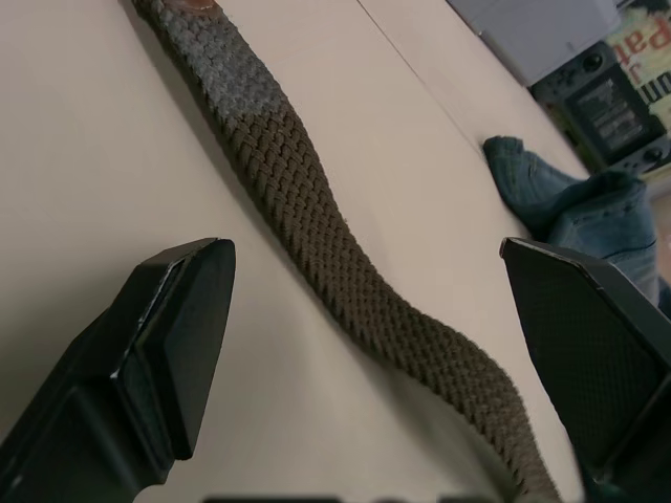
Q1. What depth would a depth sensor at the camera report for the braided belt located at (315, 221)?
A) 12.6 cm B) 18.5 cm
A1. A

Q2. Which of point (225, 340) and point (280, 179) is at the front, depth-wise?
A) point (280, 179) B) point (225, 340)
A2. B

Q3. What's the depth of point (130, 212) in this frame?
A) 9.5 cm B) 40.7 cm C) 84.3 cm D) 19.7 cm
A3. A

